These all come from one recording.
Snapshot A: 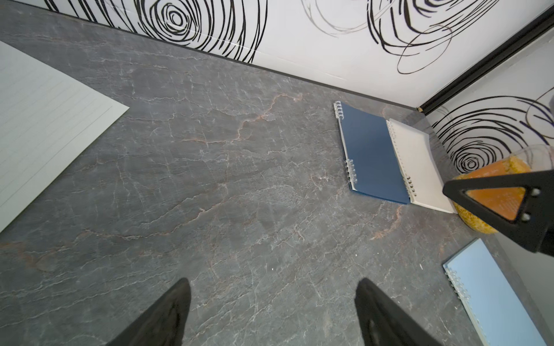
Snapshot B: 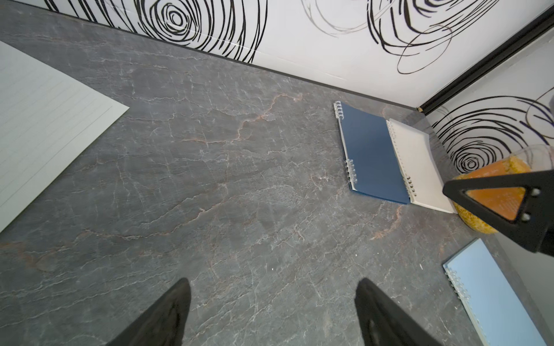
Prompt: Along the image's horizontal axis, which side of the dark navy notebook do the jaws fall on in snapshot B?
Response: left

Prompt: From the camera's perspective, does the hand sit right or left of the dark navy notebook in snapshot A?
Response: left

